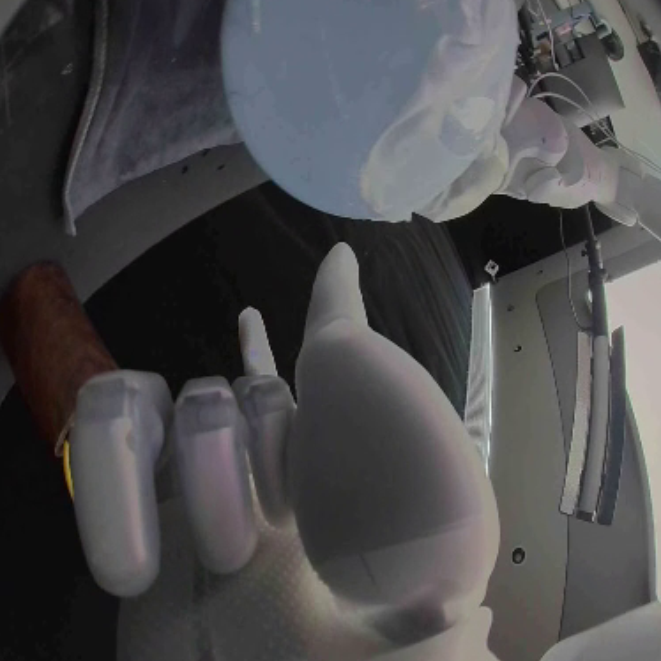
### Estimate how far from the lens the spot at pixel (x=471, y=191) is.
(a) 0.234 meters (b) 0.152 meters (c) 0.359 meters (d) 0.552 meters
(a)

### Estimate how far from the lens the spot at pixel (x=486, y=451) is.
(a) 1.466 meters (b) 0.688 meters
(a)

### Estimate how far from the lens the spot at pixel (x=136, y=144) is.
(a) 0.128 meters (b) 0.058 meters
(a)

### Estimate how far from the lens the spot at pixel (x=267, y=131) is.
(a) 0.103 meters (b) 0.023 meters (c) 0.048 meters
(a)

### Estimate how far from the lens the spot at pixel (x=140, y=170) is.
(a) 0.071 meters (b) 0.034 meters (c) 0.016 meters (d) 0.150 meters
(d)

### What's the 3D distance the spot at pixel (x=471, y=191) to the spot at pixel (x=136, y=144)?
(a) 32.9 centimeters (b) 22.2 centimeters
(a)

